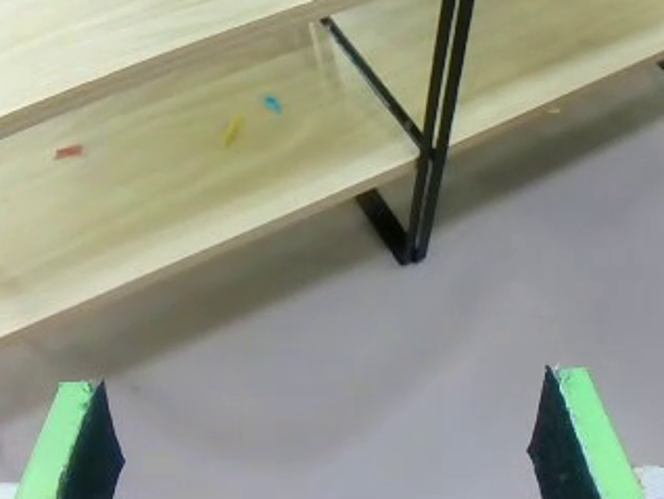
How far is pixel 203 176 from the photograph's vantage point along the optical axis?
533 mm

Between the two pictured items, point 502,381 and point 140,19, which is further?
point 502,381

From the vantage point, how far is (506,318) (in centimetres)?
65.5

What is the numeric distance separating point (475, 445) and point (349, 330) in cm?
14.5

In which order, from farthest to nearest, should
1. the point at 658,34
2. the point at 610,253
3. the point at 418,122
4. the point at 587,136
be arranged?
1. the point at 587,136
2. the point at 610,253
3. the point at 658,34
4. the point at 418,122

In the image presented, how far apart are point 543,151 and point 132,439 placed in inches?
18.92

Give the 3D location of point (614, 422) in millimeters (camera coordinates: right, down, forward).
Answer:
(241, 150, 608)

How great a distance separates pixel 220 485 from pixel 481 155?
401mm

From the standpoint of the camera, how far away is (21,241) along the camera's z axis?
0.502 metres

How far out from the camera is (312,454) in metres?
0.594

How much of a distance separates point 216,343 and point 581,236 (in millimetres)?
353

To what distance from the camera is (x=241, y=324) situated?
0.649 m

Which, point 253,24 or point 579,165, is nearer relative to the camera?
point 253,24

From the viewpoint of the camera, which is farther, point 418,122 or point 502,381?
point 502,381

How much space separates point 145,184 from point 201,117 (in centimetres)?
7.1

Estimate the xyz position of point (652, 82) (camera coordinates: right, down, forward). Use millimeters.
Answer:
(368, -186, 800)

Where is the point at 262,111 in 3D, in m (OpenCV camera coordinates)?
(-0.053, -0.104, 0.565)

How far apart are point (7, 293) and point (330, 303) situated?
283mm

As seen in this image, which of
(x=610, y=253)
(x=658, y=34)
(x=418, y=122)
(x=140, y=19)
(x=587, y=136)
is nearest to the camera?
(x=140, y=19)

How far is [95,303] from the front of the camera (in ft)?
1.594

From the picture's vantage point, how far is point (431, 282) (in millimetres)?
672

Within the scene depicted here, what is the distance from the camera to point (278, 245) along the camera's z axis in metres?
0.688

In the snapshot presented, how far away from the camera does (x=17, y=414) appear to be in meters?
0.601
